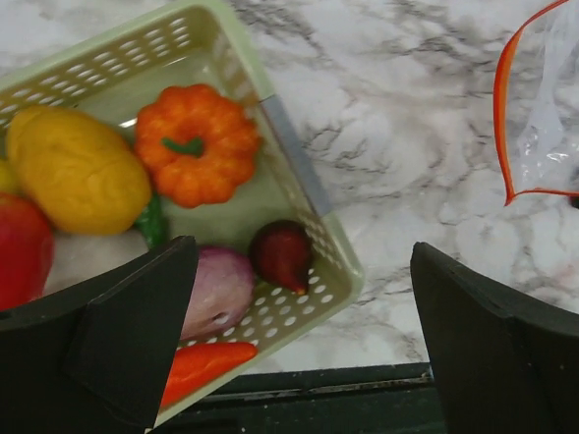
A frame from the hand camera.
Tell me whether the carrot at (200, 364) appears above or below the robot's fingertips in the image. The carrot at (200, 364) appears below the robot's fingertips in the image.
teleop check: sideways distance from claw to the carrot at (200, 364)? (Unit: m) Best guess: 0.065 m to the left.
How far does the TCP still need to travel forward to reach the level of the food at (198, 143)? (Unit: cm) 10.0 cm.
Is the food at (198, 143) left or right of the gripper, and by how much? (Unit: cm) 6.7 cm to the left, roughly.
